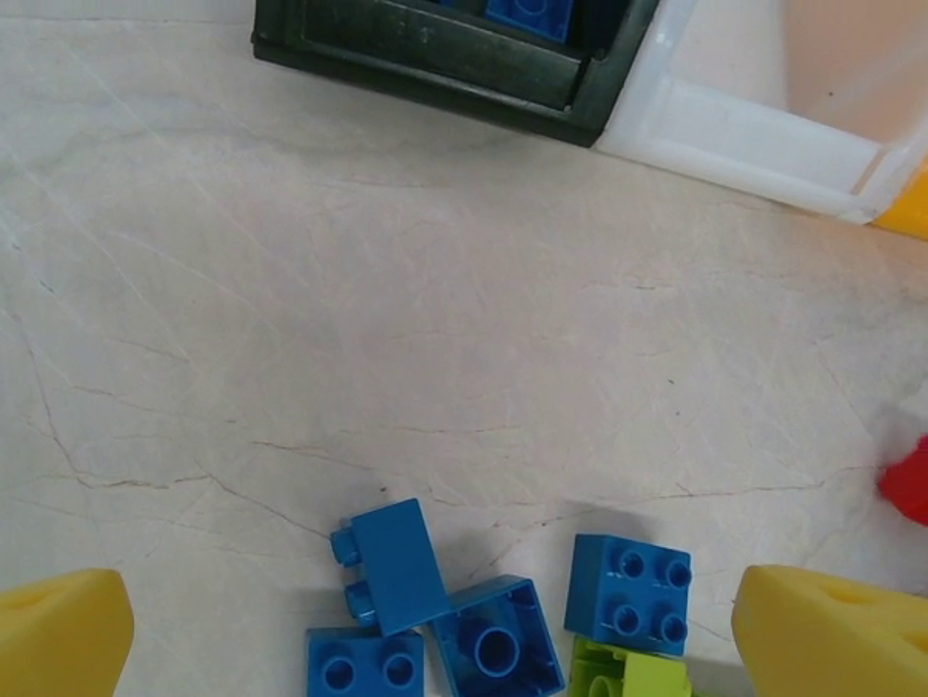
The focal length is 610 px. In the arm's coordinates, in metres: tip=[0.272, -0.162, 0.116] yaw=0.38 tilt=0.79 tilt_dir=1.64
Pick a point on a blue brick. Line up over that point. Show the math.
Blue brick: at (494, 640)
Spot straight below the gripper: (346, 579)
Offset right in the image ≈ 0.042 m
Offset up in the image ≈ -0.018 m
Image right, in the arm's axes = (cos(yaw), sin(yaw)) = (cos(0.38), sin(0.38)) = (0.929, 0.371)
Image up, in the arm's axes = (-sin(yaw), cos(yaw)) = (-0.371, 0.929)
Move = offset right × image right + offset up × image up = 0.042 × (0.929, 0.371) + (-0.018) × (-0.371, 0.929) = (0.046, -0.001) m
Goal = tip + move = (0.272, -0.162) + (0.046, -0.001) = (0.318, -0.163) m
Length of the move = √(0.046² + (-0.001)²) = 0.046 m
Lined up before moving (within 0.02 m)? 0.046 ≥ 0.02, so no
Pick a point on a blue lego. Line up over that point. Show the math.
Blue lego: at (628, 589)
Spot straight below the gripper: (346, 579)
Offset right in the image ≈ 0.086 m
Offset up in the image ≈ -0.005 m
Image right, in the arm's axes = (cos(yaw), sin(yaw)) = (cos(0.38), sin(0.38)) = (0.929, 0.371)
Image up, in the arm's axes = (-sin(yaw), cos(yaw)) = (-0.371, 0.929)
Move = offset right × image right + offset up × image up = 0.086 × (0.929, 0.371) + (-0.005) × (-0.371, 0.929) = (0.082, 0.027) m
Goal = tip + move = (0.272, -0.162) + (0.082, 0.027) = (0.354, -0.135) m
Length of the move = √(0.082² + 0.027²) = 0.086 m
Lined up before moving (within 0.02 m)? 0.086 ≥ 0.02, so no
